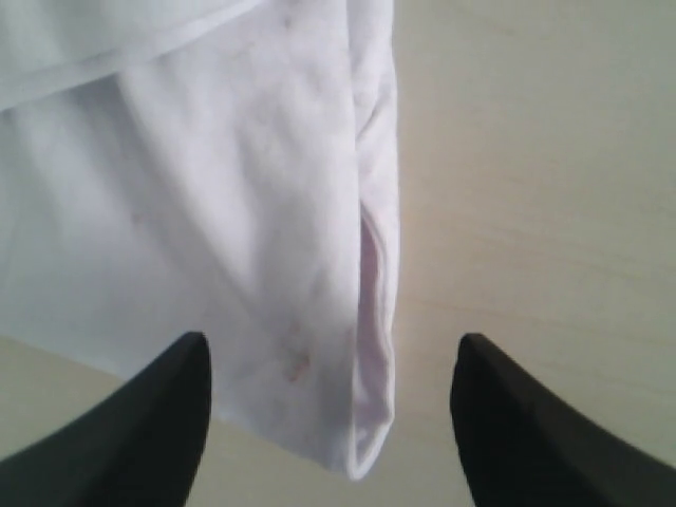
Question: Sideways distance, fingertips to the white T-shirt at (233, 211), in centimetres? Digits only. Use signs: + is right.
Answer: -2.8

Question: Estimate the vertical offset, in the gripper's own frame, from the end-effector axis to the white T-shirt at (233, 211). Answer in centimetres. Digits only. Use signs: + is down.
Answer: -2.5

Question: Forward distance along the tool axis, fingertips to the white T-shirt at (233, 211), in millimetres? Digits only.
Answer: 41

